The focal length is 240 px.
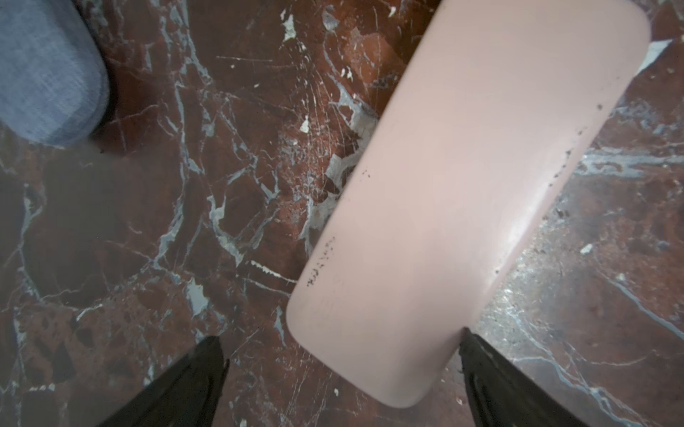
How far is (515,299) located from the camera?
114 millimetres

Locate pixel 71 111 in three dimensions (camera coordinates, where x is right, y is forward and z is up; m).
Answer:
(-0.148, 0.131, 0.052)

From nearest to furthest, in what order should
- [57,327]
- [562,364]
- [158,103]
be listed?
[562,364] → [158,103] → [57,327]

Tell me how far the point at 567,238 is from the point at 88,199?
283 mm

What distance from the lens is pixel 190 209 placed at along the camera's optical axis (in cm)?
14.8

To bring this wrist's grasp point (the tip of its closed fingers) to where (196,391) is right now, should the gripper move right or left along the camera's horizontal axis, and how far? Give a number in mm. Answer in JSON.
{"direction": "left", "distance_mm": 47}

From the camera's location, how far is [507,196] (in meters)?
0.085

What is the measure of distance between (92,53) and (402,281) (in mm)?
205

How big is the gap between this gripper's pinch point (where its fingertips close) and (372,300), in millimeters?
22

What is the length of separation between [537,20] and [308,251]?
0.130m

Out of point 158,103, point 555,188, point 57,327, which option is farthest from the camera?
point 57,327

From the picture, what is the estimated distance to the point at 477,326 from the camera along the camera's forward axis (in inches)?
4.65

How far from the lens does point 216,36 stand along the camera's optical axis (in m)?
0.139

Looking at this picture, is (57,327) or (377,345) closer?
(377,345)

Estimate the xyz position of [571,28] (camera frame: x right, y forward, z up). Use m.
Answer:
(0.077, 0.080, 0.058)

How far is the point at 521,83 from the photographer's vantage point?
0.083 m

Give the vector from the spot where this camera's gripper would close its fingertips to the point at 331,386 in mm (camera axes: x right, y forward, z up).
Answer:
(-6, 40, -42)

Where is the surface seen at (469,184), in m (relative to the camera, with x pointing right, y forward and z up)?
(0.047, 0.088, 0.009)

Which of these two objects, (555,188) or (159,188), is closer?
(555,188)

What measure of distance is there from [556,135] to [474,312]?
0.212 ft

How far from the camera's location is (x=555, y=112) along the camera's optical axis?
0.082 metres

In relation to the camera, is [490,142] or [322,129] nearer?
[490,142]

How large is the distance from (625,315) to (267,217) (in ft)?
0.578

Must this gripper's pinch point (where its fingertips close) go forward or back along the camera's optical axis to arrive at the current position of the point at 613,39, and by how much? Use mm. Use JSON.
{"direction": "back", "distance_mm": 17}

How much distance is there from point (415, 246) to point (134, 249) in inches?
7.02

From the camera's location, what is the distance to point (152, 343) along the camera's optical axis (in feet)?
0.522

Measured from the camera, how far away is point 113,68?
6.08 inches
